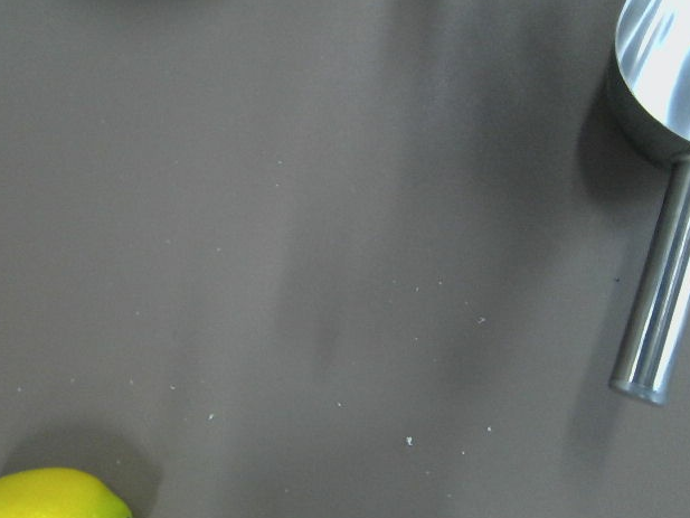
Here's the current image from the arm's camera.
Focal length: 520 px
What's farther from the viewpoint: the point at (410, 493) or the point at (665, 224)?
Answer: The point at (410, 493) sits farther back.
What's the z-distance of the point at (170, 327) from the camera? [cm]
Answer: That's 26.6 cm.
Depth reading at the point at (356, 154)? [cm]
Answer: Maybe 26.1 cm.
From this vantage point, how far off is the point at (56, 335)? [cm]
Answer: It's roughly 27.5 cm from the lens.
